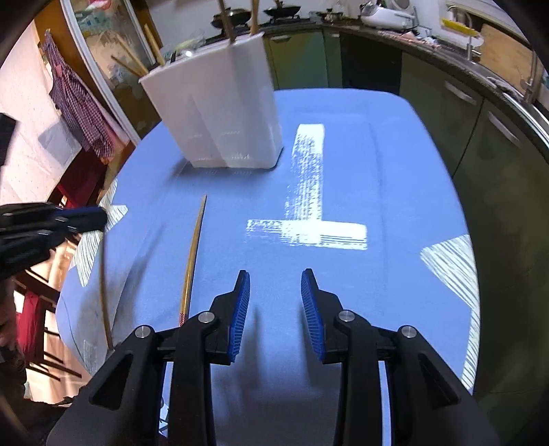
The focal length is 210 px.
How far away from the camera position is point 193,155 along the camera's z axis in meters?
0.272

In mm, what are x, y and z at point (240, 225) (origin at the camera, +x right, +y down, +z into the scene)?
(-35, -1, 223)

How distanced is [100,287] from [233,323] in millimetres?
270

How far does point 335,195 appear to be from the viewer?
0.219 meters

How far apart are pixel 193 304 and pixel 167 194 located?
17.3 cm

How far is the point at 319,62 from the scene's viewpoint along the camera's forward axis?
1226 mm

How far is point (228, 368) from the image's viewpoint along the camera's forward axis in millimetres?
146

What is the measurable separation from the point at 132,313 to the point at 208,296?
10.5cm

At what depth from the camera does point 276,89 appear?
1408mm

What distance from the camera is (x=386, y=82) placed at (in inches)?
27.37

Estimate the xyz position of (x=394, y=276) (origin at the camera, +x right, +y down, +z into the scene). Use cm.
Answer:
(10.7, 4.4, 16.0)

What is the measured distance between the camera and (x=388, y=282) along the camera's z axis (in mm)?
159

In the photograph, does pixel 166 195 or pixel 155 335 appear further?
pixel 166 195

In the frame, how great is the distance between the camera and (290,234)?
8.04 inches

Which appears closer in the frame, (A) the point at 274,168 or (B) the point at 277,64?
(A) the point at 274,168

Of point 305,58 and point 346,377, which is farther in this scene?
point 305,58

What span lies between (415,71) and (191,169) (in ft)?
2.688
